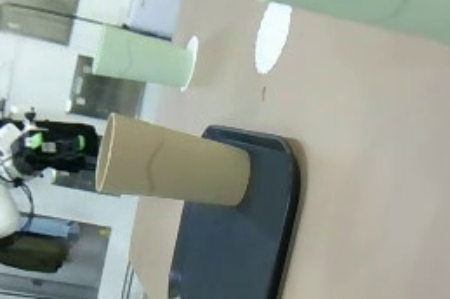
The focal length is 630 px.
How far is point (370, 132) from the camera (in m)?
0.47
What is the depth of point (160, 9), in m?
4.26
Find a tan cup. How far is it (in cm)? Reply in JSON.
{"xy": [146, 159], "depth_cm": 63.9}
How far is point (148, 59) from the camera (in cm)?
103.0
